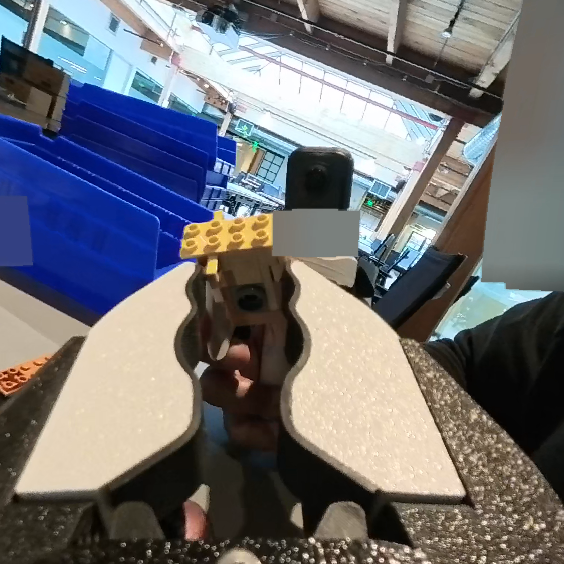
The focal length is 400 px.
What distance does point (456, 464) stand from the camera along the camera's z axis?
0.068 m

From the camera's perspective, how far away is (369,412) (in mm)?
76

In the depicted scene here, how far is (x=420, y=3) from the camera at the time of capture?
4855 mm

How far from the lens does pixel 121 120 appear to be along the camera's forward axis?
69.3 cm

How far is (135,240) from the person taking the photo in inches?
12.46

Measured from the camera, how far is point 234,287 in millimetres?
142

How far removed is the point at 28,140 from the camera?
0.505 meters

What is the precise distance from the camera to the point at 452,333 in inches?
200.96

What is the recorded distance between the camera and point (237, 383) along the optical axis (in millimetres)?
226

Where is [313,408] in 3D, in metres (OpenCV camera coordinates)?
(0.005, 0.024, 0.075)

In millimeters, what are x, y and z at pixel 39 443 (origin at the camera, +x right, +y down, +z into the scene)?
(-42, 28, 64)

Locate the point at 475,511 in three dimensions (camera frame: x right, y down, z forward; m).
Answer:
(0.028, 0.034, 0.062)
